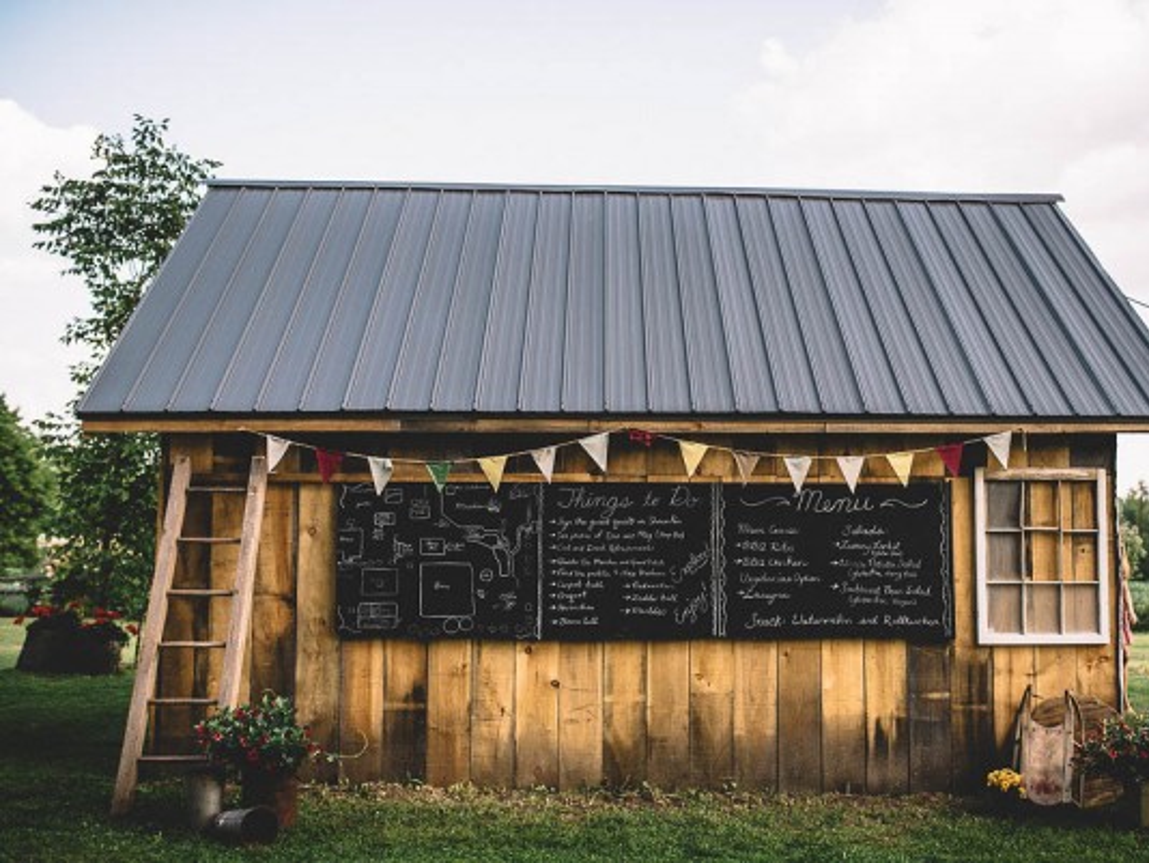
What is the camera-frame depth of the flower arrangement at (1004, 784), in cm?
817.2
